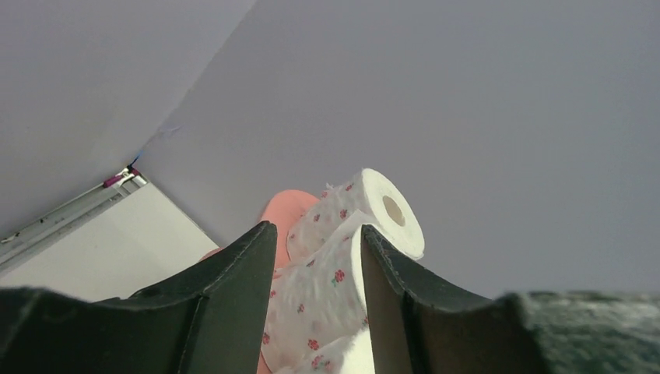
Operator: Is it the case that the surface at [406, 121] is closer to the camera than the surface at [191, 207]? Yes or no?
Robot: Yes.
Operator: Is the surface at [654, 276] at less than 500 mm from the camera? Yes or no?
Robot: No.
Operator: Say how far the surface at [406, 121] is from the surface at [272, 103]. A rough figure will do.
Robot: 241 mm.
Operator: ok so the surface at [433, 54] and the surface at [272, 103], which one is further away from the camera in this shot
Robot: The surface at [272, 103].
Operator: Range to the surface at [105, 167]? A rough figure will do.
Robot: 617 mm.
